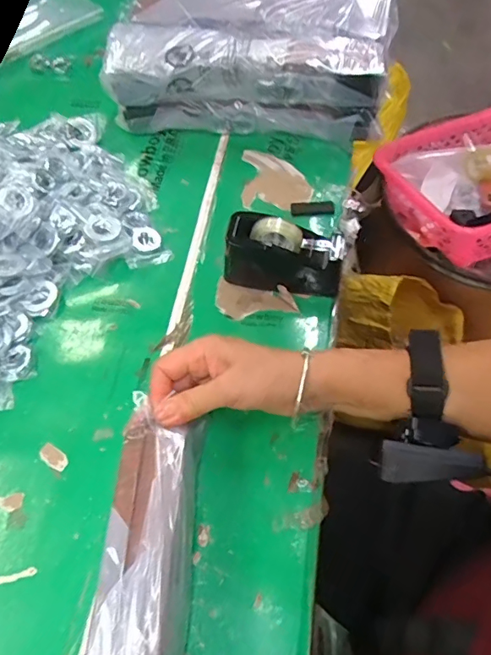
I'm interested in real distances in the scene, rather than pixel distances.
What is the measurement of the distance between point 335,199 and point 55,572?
1.437 ft

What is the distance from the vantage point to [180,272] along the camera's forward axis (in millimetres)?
503

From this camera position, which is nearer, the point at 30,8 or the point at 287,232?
the point at 287,232

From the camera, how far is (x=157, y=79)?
0.52m

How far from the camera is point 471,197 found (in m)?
0.77

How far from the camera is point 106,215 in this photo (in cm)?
50.9

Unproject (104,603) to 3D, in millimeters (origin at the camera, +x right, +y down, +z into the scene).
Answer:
(-88, 171, 307)

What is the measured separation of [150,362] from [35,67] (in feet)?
1.56

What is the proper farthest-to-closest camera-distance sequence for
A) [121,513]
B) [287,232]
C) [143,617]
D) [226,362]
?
[287,232]
[226,362]
[121,513]
[143,617]

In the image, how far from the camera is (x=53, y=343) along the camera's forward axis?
46.8 centimetres

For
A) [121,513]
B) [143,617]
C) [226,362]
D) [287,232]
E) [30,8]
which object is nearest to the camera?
[143,617]

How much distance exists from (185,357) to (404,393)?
0.17 meters

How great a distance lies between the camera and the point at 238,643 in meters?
0.35

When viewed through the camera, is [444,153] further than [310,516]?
Yes

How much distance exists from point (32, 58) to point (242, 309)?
483 mm

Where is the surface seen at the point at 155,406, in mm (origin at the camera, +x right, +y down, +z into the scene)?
(-69, 62, 380)

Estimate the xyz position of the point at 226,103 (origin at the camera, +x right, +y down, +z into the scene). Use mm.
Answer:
(-21, -258, 559)

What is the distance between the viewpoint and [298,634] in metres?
0.35

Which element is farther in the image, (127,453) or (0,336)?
(0,336)

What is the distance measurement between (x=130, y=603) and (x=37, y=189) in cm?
40.9

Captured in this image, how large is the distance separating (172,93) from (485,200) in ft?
1.66

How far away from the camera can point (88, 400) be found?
1.450ft

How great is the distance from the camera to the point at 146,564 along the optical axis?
0.32 metres
